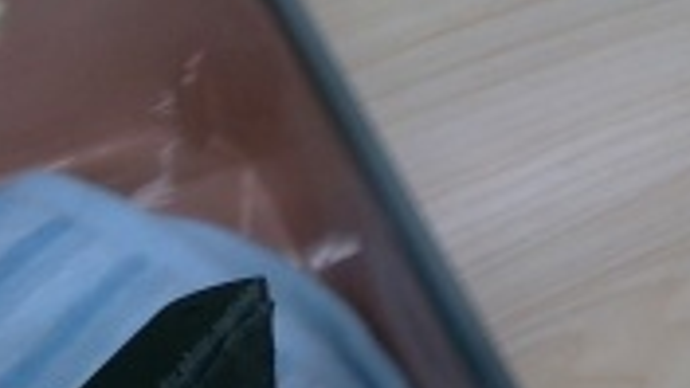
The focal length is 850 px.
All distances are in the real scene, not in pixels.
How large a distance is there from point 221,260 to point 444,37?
13.3cm

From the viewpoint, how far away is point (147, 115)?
0.27m

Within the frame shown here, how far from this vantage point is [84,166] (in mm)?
266

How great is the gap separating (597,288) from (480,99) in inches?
2.95

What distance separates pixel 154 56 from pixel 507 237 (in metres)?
0.12

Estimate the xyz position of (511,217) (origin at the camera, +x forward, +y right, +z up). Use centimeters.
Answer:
(26.8, 5.4, -0.7)

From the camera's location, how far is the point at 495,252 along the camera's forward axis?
263 mm

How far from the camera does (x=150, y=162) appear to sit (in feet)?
0.88

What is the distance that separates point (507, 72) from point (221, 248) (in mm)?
133

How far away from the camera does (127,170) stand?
267 mm

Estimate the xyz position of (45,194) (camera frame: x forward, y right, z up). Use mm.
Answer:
(204, -65, -1)

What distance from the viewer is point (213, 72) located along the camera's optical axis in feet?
0.83

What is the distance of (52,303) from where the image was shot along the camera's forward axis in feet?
0.64

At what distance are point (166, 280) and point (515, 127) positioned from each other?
0.14 meters

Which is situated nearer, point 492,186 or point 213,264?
point 213,264

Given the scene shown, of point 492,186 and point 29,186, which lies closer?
point 29,186

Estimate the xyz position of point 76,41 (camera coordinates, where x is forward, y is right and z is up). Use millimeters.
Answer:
(234, -66, 38)

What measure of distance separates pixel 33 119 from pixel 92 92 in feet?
0.06

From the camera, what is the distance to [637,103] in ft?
0.95

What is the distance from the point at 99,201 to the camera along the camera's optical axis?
0.671 feet
